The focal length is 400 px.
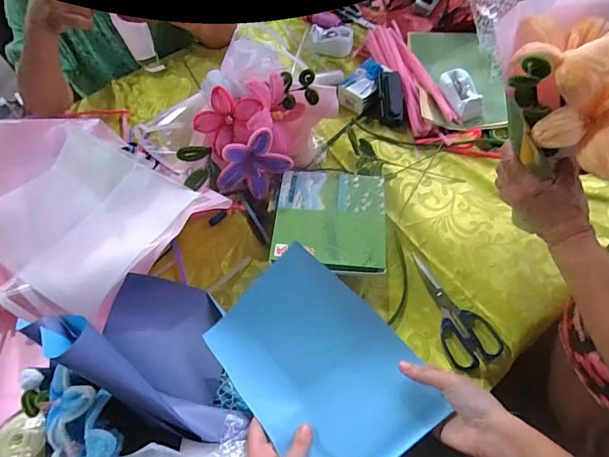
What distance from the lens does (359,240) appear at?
1.963 ft

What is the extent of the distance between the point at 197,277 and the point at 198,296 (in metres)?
0.069

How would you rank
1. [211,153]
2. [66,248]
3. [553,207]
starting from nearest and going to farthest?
[553,207] < [66,248] < [211,153]

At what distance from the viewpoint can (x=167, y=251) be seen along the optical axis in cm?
67.7

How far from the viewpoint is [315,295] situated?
47.2 centimetres

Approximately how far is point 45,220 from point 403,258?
0.561m

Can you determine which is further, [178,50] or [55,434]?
[178,50]

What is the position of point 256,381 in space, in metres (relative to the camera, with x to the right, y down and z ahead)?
(-0.057, 0.181, 0.474)

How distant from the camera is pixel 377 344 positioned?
1.503 ft

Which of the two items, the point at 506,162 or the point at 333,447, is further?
the point at 506,162

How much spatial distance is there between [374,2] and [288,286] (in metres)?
0.807

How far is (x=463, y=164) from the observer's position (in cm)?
73.0

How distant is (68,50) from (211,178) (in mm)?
496

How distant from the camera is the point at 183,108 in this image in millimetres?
707

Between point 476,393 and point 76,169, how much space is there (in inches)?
26.11

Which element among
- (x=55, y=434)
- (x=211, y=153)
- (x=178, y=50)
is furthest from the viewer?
(x=178, y=50)

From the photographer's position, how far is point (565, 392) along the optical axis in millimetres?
545

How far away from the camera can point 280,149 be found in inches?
27.06

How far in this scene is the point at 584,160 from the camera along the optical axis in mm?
400

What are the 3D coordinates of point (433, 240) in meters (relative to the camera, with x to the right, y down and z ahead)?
(0.205, 0.019, 0.640)

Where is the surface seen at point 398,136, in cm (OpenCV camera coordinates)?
(17.9, -17.5, 76.4)

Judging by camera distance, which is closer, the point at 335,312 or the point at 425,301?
the point at 335,312

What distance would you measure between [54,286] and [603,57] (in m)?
0.679
